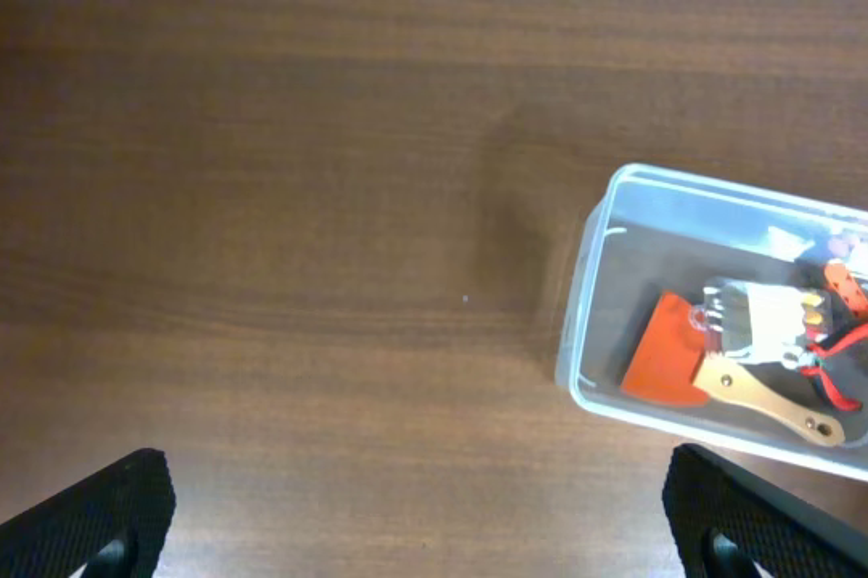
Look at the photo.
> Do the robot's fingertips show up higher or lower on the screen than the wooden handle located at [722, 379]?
Lower
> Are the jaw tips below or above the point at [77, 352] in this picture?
Below
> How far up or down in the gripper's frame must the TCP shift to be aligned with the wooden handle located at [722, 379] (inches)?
Down: 7.5 inches
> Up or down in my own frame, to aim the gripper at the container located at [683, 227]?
Down
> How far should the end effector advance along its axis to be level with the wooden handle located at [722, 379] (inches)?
11.5 inches
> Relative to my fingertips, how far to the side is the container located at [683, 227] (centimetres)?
Right: 22.6 centimetres
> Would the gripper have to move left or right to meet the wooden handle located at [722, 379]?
Right
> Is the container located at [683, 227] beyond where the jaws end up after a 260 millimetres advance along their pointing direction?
Yes
